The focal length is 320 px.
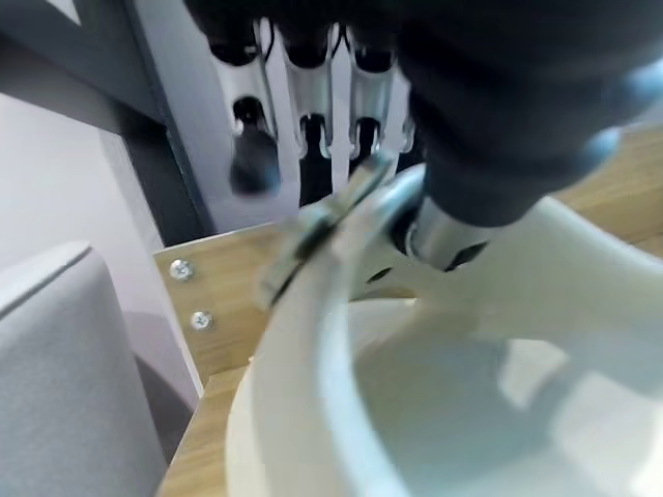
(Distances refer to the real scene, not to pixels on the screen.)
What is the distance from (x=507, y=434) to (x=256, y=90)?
0.587 feet

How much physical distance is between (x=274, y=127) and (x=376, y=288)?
96mm

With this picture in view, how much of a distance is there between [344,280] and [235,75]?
7.2 cm

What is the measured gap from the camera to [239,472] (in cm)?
10.8

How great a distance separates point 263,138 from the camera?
118mm

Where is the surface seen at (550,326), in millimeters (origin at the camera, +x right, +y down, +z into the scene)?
(105, 30, 161)

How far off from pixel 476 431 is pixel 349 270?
0.116 m

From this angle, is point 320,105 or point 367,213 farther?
point 320,105

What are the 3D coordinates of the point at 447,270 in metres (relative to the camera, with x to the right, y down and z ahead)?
(0.035, 0.001, 0.105)

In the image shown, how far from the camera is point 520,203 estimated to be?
71 mm

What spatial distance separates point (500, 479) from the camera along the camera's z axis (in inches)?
5.45

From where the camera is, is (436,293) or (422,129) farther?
(436,293)

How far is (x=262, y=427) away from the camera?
88mm

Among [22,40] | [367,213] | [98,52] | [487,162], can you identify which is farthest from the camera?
[98,52]

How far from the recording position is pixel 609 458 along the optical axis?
13.5cm

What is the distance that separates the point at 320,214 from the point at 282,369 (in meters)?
0.046

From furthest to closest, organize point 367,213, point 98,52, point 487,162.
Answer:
1. point 98,52
2. point 367,213
3. point 487,162

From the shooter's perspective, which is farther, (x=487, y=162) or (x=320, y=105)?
(x=320, y=105)

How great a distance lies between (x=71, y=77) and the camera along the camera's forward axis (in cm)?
15.5

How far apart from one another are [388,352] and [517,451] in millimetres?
75

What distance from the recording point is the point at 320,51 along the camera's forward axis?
10.4 centimetres

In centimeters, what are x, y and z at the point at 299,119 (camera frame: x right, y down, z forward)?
(-1.6, -6.3, 13.8)

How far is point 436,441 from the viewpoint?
0.155 m
